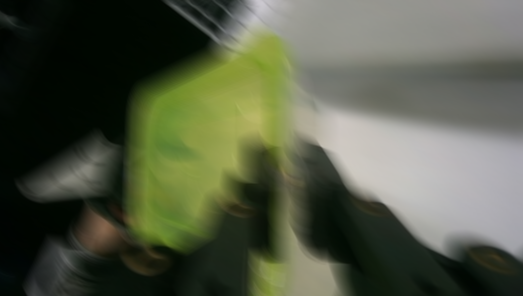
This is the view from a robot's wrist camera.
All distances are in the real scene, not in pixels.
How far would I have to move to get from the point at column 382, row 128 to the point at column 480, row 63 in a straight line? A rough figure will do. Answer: 7 cm
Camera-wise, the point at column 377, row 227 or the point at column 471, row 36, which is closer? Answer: The point at column 377, row 227
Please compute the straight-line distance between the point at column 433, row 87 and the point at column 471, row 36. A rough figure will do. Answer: 4 cm
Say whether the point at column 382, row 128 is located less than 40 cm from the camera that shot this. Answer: Yes
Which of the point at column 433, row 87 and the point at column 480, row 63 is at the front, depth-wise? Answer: The point at column 480, row 63
